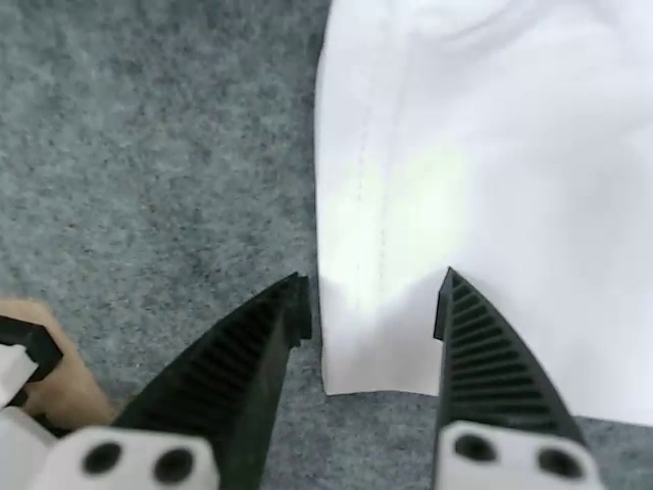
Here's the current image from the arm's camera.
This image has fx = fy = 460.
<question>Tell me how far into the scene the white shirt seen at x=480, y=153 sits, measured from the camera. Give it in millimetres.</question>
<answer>That's 110 mm.</answer>
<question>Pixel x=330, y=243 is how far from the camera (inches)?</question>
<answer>Estimated at 4.8 in.</answer>
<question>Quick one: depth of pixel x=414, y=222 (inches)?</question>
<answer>Pixel x=414, y=222 sits about 4.7 in away.</answer>
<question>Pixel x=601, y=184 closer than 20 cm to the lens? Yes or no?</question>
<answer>yes</answer>
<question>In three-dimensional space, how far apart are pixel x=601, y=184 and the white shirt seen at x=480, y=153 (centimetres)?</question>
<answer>3.1 cm</answer>
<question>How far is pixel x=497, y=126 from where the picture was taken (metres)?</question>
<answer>The camera is 0.107 m from pixel x=497, y=126.</answer>
